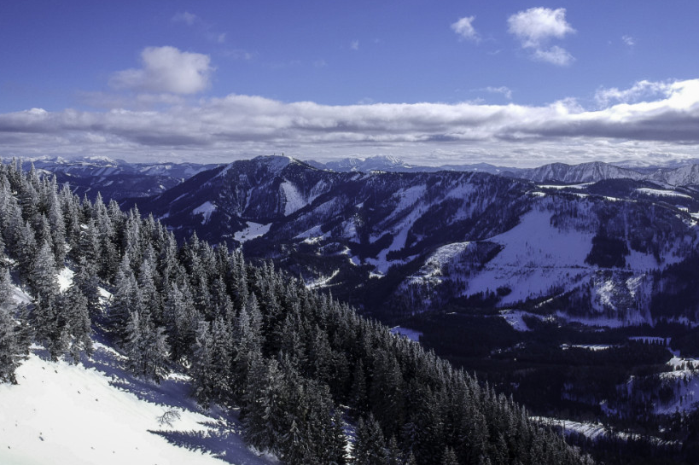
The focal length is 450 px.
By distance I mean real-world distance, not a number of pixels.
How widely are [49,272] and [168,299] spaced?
18.8 m

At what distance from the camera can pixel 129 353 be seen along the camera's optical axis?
64.7 metres

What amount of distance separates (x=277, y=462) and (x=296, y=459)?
454 cm

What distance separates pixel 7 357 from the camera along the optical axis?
4880 cm

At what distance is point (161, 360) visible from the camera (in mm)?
66879

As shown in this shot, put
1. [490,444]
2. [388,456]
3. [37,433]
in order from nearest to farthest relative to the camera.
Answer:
1. [37,433]
2. [388,456]
3. [490,444]

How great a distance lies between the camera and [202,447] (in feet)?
185

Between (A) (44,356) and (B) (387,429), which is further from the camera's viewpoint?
(B) (387,429)

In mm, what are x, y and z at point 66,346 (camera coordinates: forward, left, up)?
(59191, 36456, -14761)

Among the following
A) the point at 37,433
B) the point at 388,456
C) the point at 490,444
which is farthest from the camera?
the point at 490,444

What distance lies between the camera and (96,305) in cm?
7674

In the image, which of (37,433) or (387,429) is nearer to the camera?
(37,433)

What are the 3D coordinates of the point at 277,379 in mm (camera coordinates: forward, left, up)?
(61161, 9620, -19753)

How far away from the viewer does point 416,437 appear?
71510mm

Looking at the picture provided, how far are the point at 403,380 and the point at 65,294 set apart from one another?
54.2m

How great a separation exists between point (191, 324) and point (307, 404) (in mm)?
25362

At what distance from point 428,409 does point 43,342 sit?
56.5 m

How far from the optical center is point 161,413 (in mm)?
59490

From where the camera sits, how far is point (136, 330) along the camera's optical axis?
209ft

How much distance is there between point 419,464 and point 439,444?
439 centimetres

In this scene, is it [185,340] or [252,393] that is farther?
[185,340]

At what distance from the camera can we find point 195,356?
64565 millimetres

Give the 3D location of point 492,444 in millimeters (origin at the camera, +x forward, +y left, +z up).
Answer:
(74099, -23434, -34753)
